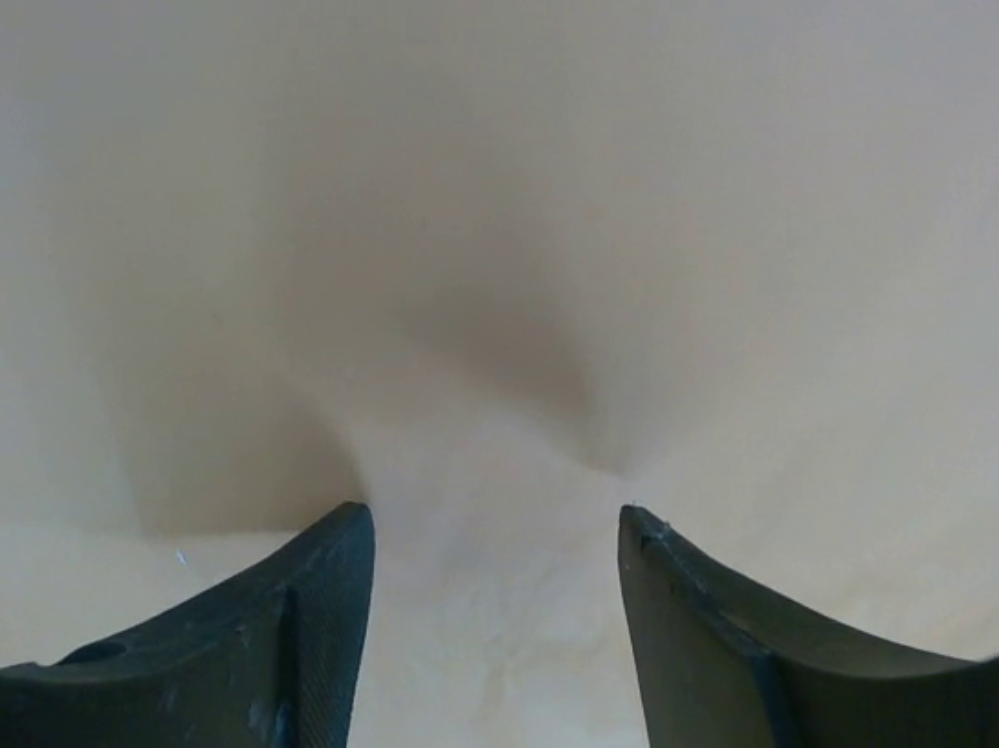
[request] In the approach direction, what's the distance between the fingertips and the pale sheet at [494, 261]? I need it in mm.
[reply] 30 millimeters ahead.
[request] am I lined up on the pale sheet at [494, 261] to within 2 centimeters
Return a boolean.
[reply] false
